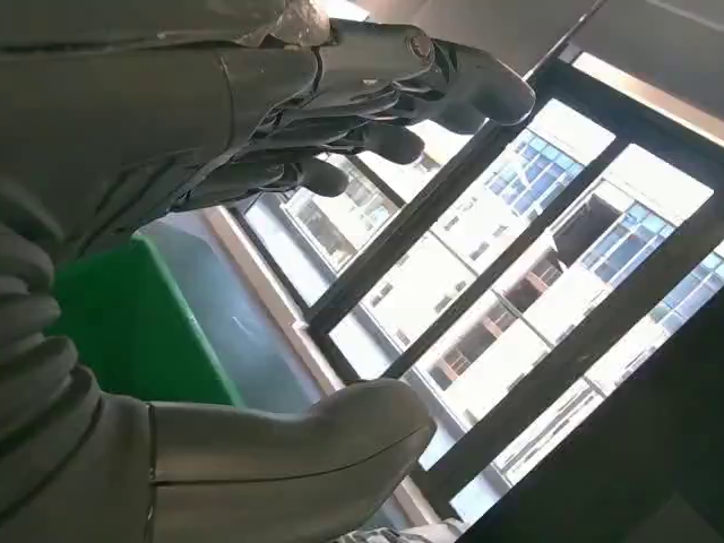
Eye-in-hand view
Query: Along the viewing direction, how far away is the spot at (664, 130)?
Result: 6.8 feet.
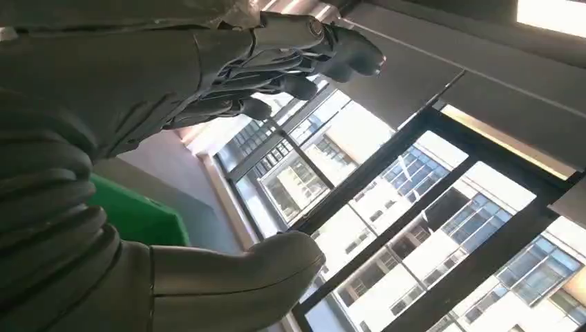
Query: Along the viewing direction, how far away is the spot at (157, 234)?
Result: 1.7 feet.
